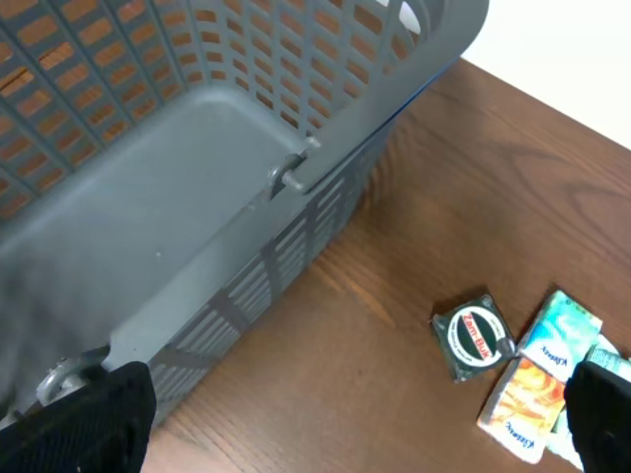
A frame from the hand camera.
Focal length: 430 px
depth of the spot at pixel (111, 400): 88 millimetres.
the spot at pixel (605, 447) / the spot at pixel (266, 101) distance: 439 millimetres.
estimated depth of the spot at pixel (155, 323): 146 millimetres.
